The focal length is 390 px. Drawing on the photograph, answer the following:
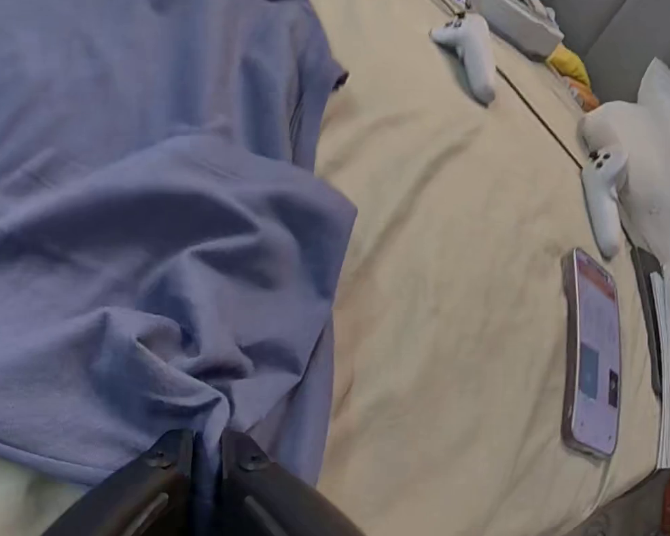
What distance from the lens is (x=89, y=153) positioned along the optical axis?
6.59 inches

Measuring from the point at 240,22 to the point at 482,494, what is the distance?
1.154ft

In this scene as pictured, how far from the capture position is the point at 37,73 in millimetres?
173

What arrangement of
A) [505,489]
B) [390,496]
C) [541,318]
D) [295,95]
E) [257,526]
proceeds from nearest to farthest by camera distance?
[257,526] < [390,496] < [505,489] < [295,95] < [541,318]

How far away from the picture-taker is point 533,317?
0.257 metres

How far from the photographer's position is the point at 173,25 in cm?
23.9

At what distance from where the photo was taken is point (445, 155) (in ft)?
0.946

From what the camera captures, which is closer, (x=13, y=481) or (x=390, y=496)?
(x=13, y=481)

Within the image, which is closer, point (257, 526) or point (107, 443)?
point (257, 526)

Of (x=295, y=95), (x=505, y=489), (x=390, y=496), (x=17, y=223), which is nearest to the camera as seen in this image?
(x=17, y=223)

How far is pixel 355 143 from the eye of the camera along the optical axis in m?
0.251

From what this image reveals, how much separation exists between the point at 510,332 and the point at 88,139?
280 millimetres

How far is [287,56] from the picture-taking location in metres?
0.244

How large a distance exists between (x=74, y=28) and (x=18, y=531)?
0.319 metres

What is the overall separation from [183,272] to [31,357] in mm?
66

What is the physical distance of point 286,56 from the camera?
0.243 metres

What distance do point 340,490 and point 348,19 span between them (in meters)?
0.386

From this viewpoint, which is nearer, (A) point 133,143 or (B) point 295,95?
(A) point 133,143

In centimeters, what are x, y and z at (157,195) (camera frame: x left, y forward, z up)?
(6.7, 13.5, 2.8)

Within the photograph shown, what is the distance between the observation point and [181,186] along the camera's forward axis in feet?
0.450

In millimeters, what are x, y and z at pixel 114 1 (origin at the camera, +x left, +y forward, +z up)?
(163, 231, 226)

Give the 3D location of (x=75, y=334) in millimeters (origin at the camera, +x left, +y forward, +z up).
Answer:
(89, 112, -24)

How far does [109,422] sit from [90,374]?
19 millimetres
